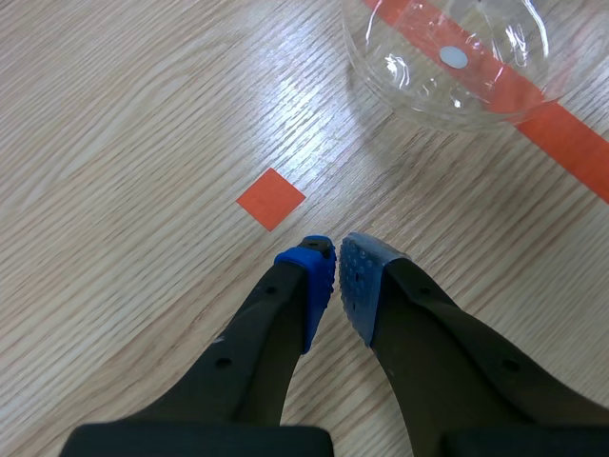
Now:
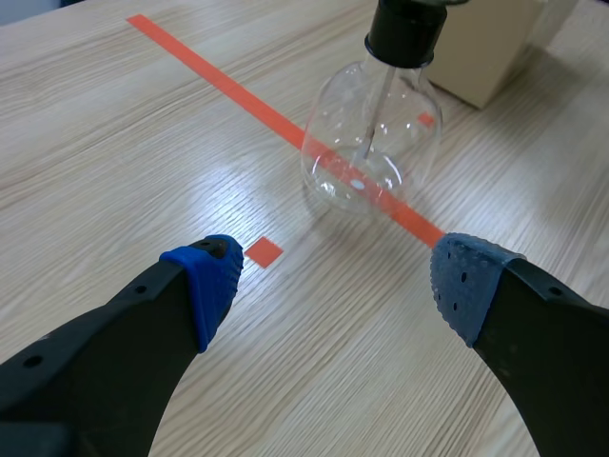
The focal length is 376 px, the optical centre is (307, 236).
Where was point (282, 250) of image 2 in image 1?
[302, 196]
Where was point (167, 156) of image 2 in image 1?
[119, 20]
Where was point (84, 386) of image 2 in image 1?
on the gripper
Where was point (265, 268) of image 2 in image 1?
[270, 230]
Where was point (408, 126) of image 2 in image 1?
out of view
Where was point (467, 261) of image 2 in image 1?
on the gripper
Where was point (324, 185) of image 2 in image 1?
[387, 61]
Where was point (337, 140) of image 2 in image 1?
out of view
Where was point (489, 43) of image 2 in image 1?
out of view
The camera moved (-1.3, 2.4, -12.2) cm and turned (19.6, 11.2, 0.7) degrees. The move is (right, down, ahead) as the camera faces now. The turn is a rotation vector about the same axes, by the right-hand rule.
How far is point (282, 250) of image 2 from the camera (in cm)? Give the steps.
Same point in image 1: (302, 196)
Lens distortion: small
With the camera's turn undone = (302, 196) rotated by (-19.6, -11.2, -0.7) degrees = (226, 328)
Parallax in y = 328 - 250 = 78 px
Pixels from centre = 328 - 236 = 92 px
Depth = (focal length * move down - pixels from centre * move ahead) / parallax = (376 * 2.4 - 92 * (-12.2)) / 78 = (902.4 - (-1122.4)) / 78 = 2024.8 / 78 = 26.0 cm
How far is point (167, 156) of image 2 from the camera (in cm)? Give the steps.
Same point in image 1: (119, 20)
Lens distortion: small
With the camera's turn undone = (119, 20) rotated by (-19.6, -11.2, -0.7) degrees = (47, 156)
Parallax in x = 47 - 167 = -120 px
Pixels from centre = 47 - 307 = -260 px
Depth = (focal length * move right - pixels from centre * move ahead) / parallax = (376 * (-1.3) - (-260) * (-12.2)) / (-120) = (-488.8 - 3172) / (-120) = -3660.8 / (-120) = 30.5 cm
